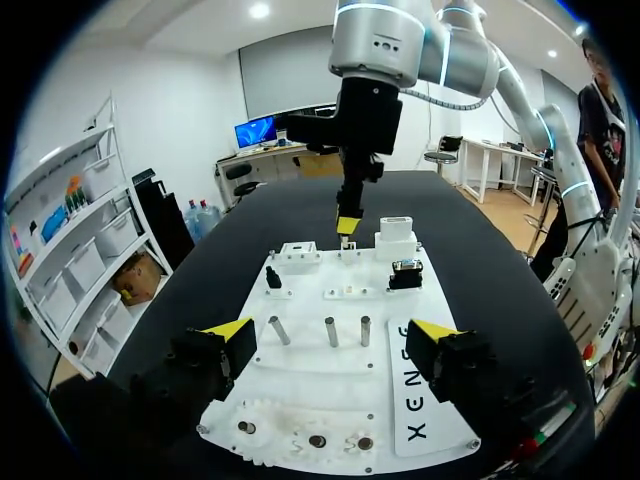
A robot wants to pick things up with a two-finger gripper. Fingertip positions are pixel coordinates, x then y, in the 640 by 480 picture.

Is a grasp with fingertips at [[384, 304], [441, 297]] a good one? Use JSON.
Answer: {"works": false, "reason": "misses"}

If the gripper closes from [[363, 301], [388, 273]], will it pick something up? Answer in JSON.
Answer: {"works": false, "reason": "slips"}

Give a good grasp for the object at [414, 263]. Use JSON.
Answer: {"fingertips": [[379, 288], [430, 279]]}

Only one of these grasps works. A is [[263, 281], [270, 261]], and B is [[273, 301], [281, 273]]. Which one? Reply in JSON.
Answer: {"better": "B", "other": "misses"}

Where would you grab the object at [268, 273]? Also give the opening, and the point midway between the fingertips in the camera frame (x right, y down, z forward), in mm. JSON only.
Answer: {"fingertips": [[264, 283], [288, 291]], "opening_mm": 40, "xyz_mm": [-68, 54, 258]}

